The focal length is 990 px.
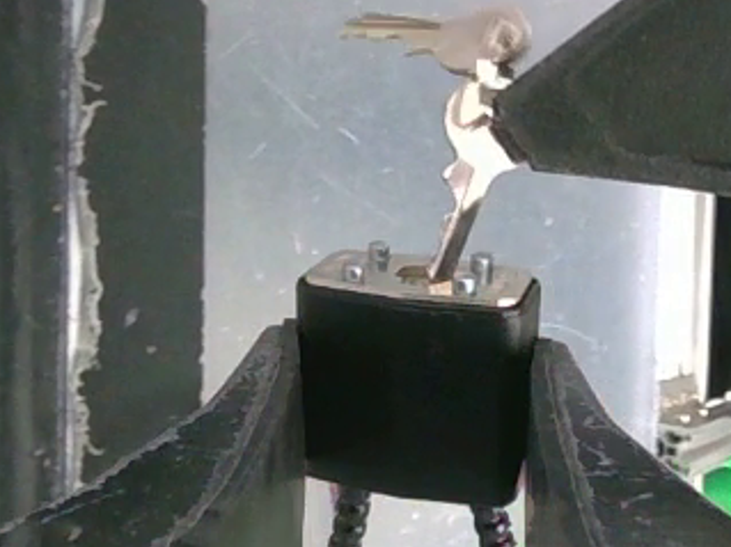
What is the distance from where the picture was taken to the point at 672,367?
0.692 meters

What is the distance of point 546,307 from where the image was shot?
0.565 meters

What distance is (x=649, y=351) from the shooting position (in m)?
0.662

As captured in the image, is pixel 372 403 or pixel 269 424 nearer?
pixel 269 424

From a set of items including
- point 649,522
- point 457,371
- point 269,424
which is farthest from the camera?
point 457,371

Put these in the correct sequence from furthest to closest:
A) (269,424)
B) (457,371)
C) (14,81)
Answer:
(14,81) > (457,371) > (269,424)

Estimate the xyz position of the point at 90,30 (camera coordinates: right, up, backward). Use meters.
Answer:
(-0.092, 0.083, -0.346)

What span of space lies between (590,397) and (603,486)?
27mm

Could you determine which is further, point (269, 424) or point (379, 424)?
point (379, 424)

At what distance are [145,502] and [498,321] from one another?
0.191 ft

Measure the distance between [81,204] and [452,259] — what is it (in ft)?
0.773

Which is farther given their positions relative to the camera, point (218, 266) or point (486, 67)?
point (218, 266)

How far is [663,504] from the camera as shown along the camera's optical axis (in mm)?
83

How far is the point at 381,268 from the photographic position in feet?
0.470

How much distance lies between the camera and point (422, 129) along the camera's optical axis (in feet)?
1.562

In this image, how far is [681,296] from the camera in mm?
693

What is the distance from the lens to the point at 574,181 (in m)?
0.579

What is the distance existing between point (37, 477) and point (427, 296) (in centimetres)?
25.7

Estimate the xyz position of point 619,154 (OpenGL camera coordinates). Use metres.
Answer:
(0.036, 0.017, -0.136)

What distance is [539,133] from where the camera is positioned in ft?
0.459

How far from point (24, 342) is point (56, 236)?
0.120 feet

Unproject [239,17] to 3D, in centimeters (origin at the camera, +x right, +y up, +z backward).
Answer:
(-4.8, 10.1, -39.3)

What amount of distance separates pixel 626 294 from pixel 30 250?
40.6cm
